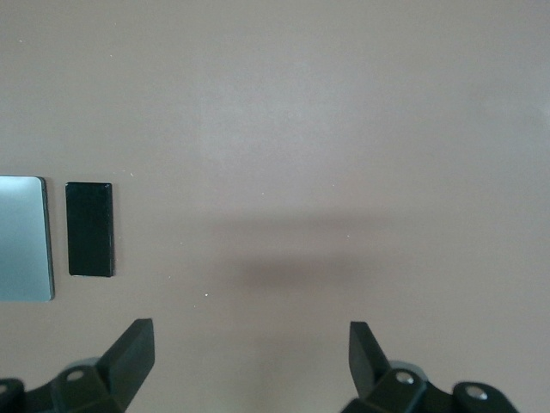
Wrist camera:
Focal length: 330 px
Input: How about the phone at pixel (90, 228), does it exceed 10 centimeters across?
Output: no
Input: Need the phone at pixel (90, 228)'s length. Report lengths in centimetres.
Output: Around 15.5 centimeters long.
